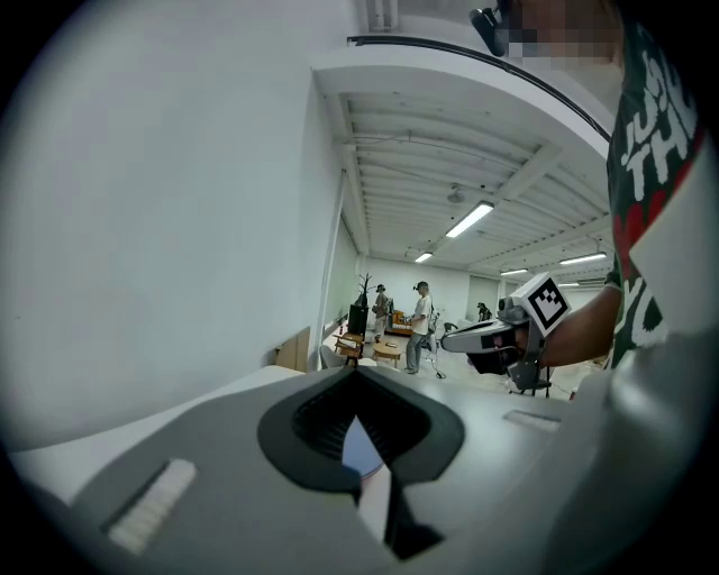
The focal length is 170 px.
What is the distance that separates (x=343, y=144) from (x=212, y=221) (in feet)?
4.707

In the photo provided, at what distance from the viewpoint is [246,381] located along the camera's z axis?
44.7cm

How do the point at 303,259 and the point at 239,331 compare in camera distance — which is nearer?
the point at 239,331

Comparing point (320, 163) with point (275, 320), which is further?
point (320, 163)

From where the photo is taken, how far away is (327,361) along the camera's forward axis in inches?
61.09

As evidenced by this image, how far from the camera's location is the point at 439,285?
14.853ft

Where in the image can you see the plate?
(356, 446)

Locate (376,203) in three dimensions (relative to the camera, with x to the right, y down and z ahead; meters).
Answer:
(0.355, -1.421, 2.791)

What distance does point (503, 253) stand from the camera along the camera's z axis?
11.530 feet

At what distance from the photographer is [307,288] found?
4.313 ft

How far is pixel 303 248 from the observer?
1.151m

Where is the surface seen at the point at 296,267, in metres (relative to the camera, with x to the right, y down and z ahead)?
(-0.397, -0.112, 1.074)

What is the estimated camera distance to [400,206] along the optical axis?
2.715 metres

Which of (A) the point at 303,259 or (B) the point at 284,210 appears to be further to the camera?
(A) the point at 303,259

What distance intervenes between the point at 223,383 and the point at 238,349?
152mm

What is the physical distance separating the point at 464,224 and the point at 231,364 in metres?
3.041

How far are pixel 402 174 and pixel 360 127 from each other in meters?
0.844

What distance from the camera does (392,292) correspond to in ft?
15.381
